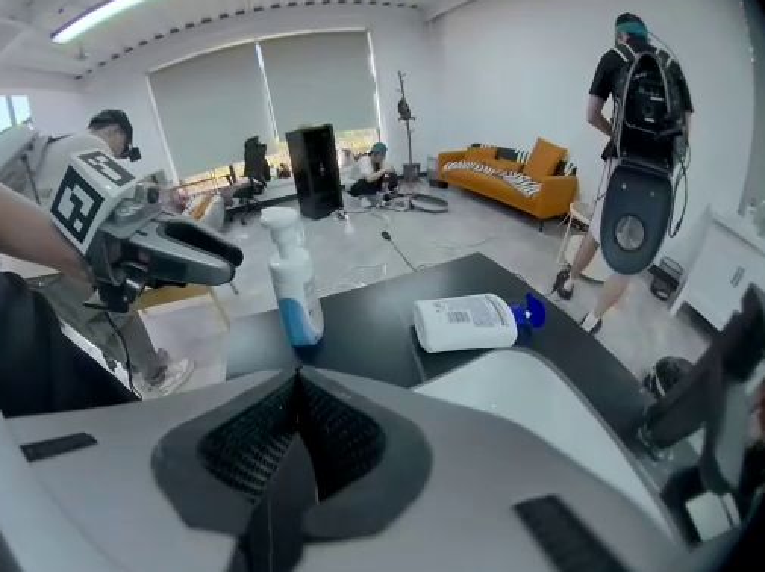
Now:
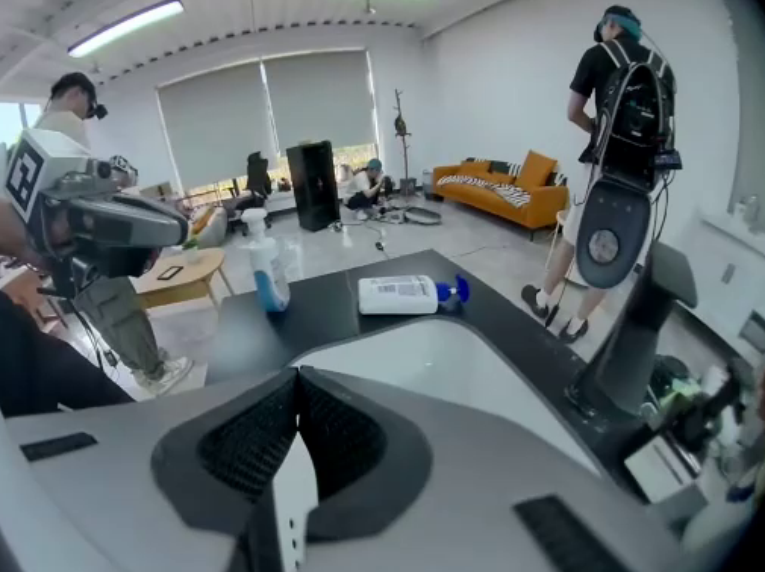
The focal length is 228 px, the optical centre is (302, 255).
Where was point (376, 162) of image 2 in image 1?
[381, 147]
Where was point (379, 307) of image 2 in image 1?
[451, 342]
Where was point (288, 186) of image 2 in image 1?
[288, 173]
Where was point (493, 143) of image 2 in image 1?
[499, 127]
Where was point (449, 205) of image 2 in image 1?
[454, 191]
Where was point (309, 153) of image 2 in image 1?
[311, 138]
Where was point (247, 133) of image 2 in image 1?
[244, 118]
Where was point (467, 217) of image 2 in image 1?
[474, 205]
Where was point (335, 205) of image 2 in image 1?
[338, 192]
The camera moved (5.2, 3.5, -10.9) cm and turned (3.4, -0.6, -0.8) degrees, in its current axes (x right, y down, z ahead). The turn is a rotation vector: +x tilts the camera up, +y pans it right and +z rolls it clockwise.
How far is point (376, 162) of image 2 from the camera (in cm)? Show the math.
Same point in image 1: (381, 147)
Lens distortion: too large to triangulate
Estimated depth ≈ 267.3 cm
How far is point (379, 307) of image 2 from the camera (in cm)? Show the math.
Same point in image 1: (451, 342)
Lens distortion: too large to triangulate
Estimated depth ≈ 31.9 cm
